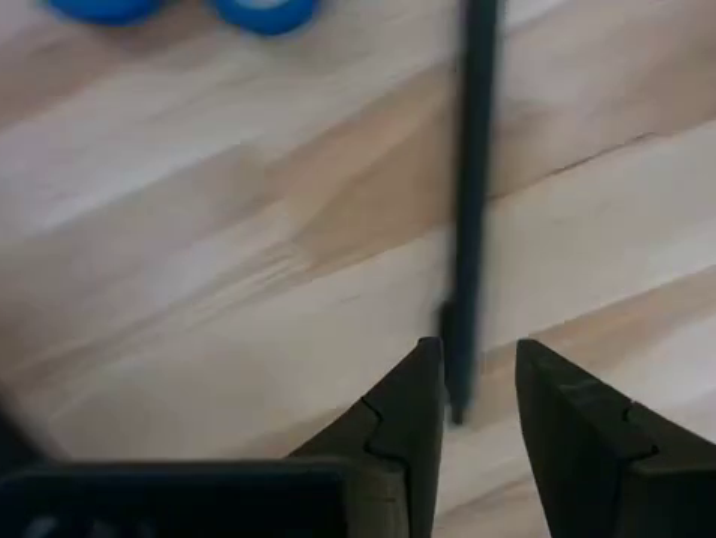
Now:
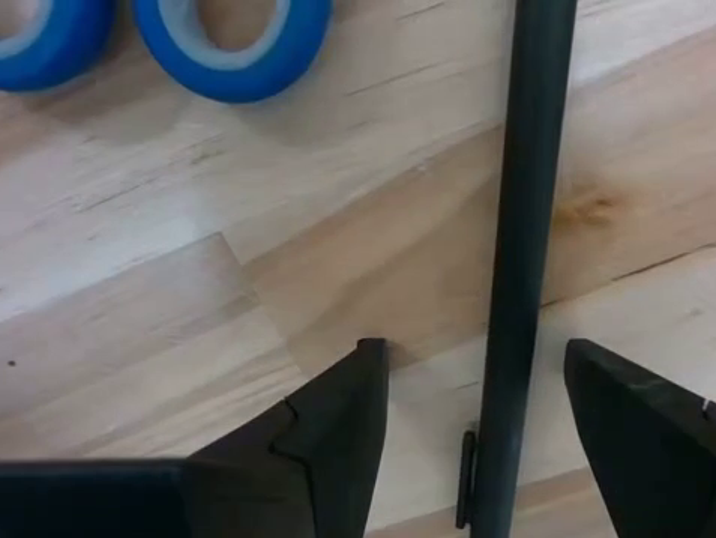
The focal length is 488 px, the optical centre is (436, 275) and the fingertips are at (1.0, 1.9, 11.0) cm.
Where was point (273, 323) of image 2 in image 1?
[287, 216]
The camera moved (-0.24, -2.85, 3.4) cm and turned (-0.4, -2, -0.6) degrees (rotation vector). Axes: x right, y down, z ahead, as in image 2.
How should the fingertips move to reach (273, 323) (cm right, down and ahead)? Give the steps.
Match in image 1: (287, 216)
Lens distortion: small
Without the rotation = (287, 216) rotated by (0.4, 2, 0.6) degrees = (306, 212)
Parallax in y = 212 - 323 = -111 px
Pixels from centre = 212 - 275 = -63 px
Depth = (focal length * move down - pixels from centre * move ahead) / parallax = (488 * (-2.85) - (-63) * 3.4) / (-111) = (-1390.8 - (-214.2)) / (-111) = -1176.6 / (-111) = 10.6 cm
Right of the camera = (x - centre x) * depth / focal length = (273 - 436) * 10.6 / 488 = -3.5 cm
Down from the camera = (y - centre y) * depth / focal length = (323 - 275) * 10.6 / 488 = 1.0 cm
From the fingertips = (right, down, depth) - fingertips = (-3.5, 1.0, 10.6) - (1.0, 1.9, 11.0) = (-4.5, -0.9, -0.4) cm
Would closing now pinch that exact spot? maybe
